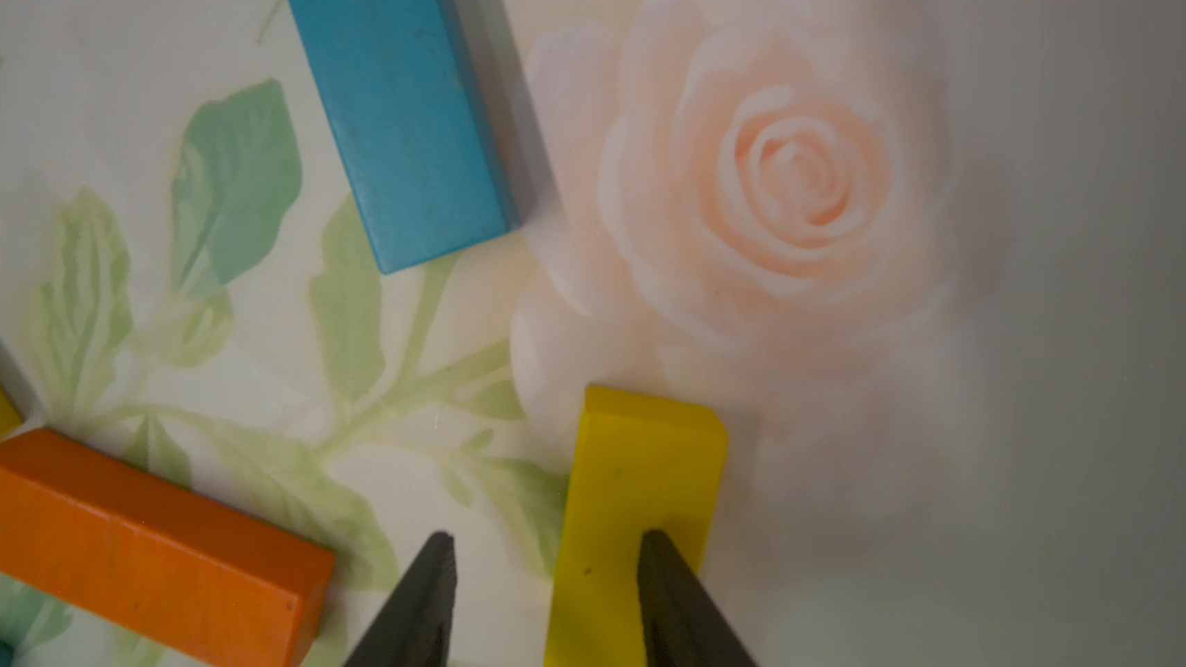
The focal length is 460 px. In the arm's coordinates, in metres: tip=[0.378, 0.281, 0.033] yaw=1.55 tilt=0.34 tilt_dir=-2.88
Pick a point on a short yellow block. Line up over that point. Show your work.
Short yellow block: at (642, 467)
Going straight down, the gripper lands at: (554, 524)
Error right in the image: about 0.018 m
Error up in the image: about 0.013 m
Image right, in the arm's axes = (cos(yaw), sin(yaw)) = (cos(1.55), sin(1.55)) = (0.021, 1.000)
Image up, in the arm's axes = (-sin(yaw), cos(yaw)) = (-1.000, 0.021)
Move = error right * image right + error up * image up = 0.018 * (0.021, 1.000) + 0.013 * (-1.000, 0.021) = (-0.013, 0.018) m
Goal = tip + move = (0.378, 0.281) + (-0.013, 0.018) = (0.365, 0.299) m
Distance to move = sqrt((-0.013)^2 + 0.018^2) = 0.022 m
Lined up before the move (within 0.02 m)? 0.022 >= 0.02, so no
